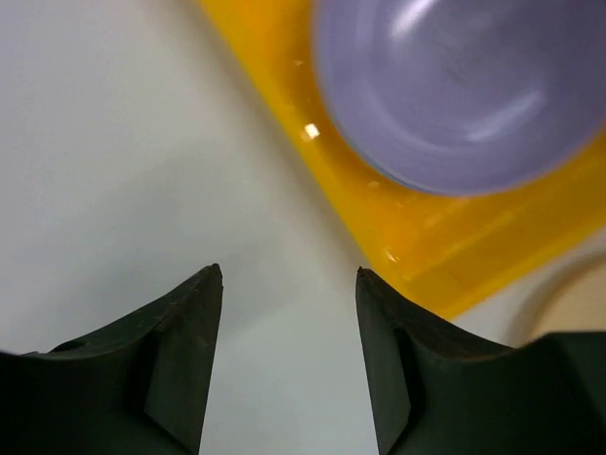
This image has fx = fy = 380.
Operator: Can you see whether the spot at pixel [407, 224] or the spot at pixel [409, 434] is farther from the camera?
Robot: The spot at pixel [407, 224].
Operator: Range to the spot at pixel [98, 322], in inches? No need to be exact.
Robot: 13 inches.
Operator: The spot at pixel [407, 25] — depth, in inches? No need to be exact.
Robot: 10 inches.
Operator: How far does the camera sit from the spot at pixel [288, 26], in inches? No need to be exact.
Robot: 11 inches.
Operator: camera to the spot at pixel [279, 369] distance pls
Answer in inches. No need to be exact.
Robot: 14 inches.
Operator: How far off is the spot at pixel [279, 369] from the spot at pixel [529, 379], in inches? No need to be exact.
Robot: 13 inches.
